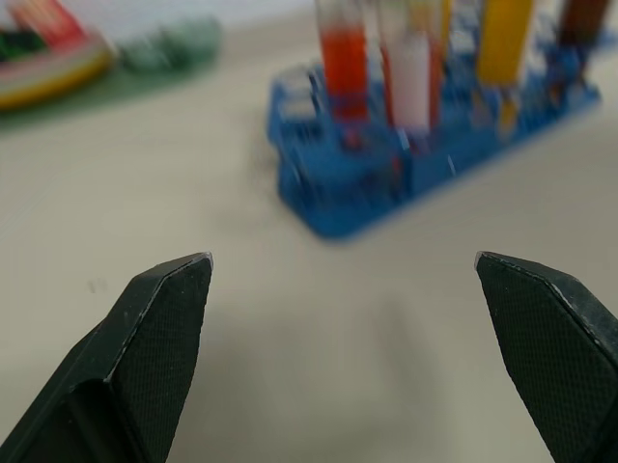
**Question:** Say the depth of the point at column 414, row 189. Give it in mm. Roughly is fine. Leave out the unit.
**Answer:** 222

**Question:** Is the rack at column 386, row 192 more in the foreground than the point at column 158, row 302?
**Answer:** No

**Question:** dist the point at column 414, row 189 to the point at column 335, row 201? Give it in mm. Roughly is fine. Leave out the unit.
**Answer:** 46

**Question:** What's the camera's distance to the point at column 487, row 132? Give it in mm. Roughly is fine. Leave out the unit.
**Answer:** 230

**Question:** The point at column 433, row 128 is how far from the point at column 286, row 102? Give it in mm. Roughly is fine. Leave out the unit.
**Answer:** 98

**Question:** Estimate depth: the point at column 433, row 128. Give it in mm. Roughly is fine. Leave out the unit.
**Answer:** 207

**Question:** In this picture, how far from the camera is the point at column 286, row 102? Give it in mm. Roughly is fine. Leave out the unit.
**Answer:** 252

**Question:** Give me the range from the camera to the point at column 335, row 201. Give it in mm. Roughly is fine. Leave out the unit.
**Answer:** 221

